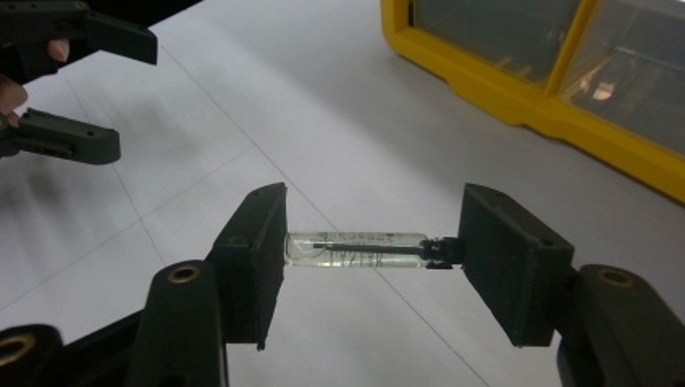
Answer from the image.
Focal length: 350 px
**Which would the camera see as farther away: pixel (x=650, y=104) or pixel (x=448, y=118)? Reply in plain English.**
Looks like pixel (x=448, y=118).

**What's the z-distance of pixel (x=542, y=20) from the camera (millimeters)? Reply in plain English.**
Pixel (x=542, y=20) sits about 186 mm away.

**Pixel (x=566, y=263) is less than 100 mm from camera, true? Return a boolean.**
True

